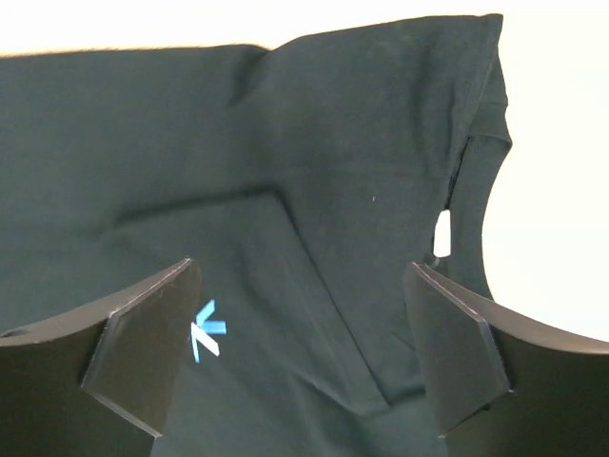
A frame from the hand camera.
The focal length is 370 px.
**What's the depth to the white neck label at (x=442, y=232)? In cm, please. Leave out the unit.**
26

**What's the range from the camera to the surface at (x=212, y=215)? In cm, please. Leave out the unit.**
28

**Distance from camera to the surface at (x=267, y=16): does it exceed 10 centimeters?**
yes

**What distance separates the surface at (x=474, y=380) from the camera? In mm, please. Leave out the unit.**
90

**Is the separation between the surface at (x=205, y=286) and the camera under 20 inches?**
yes

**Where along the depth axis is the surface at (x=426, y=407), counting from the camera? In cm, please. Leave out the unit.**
29

